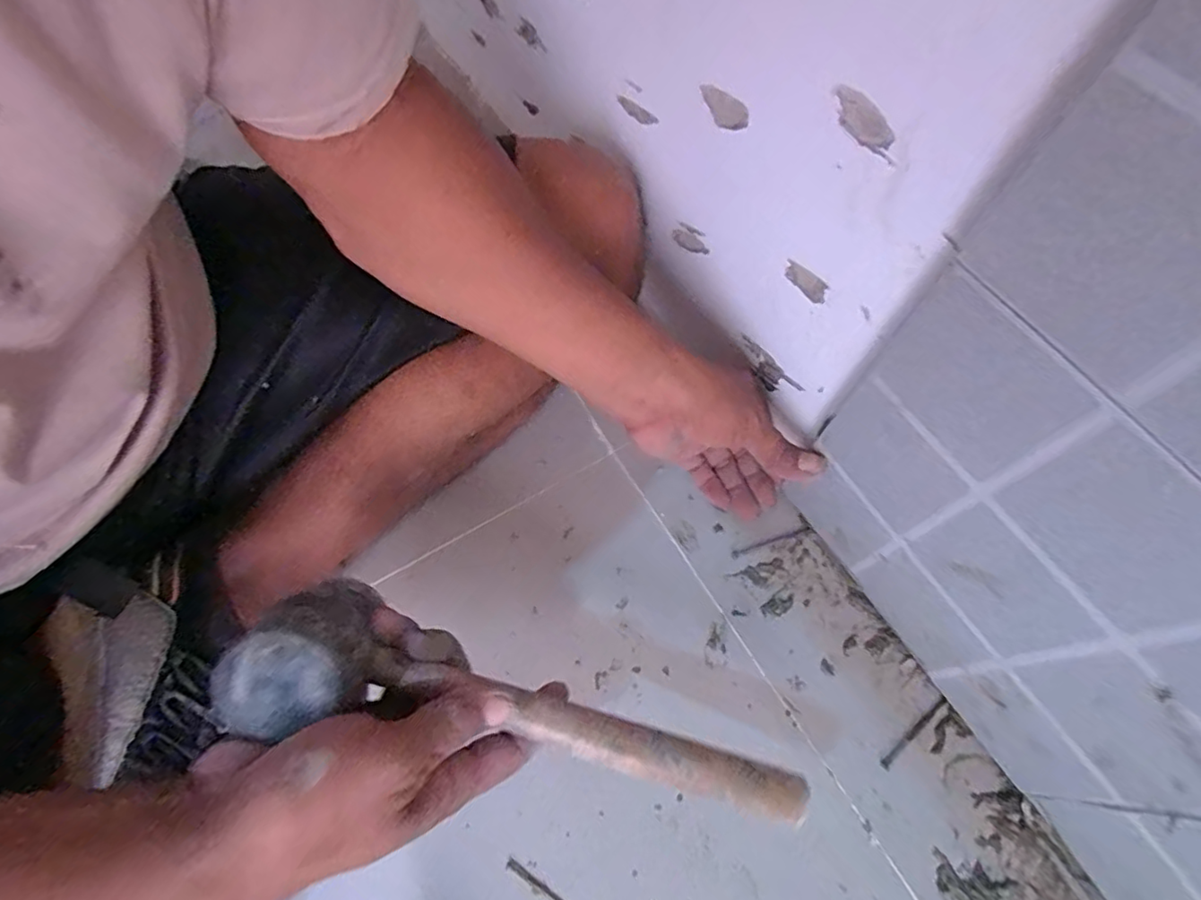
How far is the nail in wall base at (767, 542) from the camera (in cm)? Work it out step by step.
Edge pixels: (731, 554), (811, 528)
Actual size ≈ 6.6 cm
Size in the image = √((811 − 731)² + (554 − 528)²) = 84 px
Focal length ≈ 580 px
Distance = focal length × actual size ÷ size in the image = 580 × 6.6 ÷ 84 = 45.6 cm
